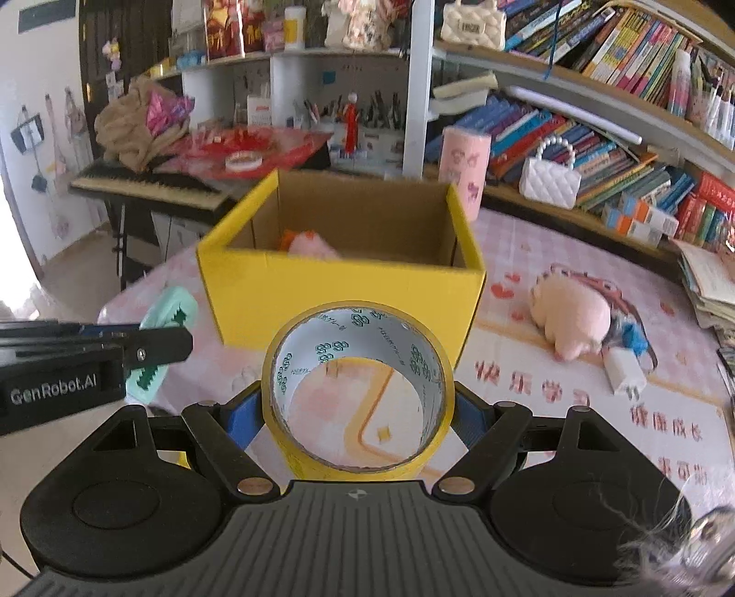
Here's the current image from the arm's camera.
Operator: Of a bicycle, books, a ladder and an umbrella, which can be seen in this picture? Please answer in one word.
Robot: Books
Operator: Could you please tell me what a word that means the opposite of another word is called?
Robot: A word with the opposite meaning is called an antonym.
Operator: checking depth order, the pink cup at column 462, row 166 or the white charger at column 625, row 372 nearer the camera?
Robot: the white charger
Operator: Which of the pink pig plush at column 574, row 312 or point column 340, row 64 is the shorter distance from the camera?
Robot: the pink pig plush at column 574, row 312
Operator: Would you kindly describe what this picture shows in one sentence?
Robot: A black gripper holds a roll of tape in front of a yellow open box on a patterned table, with shelves and assorted household items behind it.
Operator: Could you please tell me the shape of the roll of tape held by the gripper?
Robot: The roll of tape is ring-shaped, with a round hole through the middle.
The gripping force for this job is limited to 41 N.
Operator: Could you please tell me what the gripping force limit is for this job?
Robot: It is 41 N.
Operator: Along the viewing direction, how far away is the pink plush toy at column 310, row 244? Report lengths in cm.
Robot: approximately 41 cm
